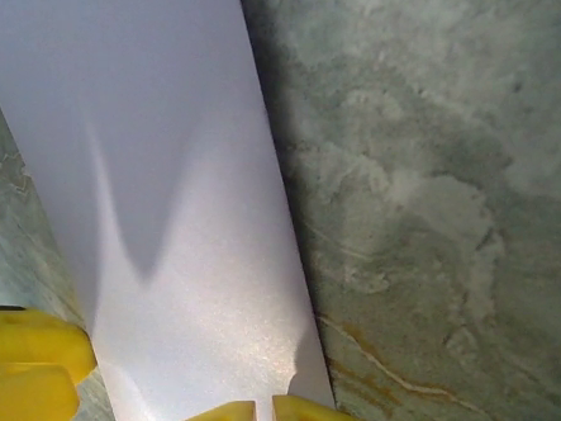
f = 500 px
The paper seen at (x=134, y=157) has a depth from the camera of 4.0 inches.
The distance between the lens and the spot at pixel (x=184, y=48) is 3.1 inches.
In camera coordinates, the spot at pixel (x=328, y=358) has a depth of 3.1 inches.
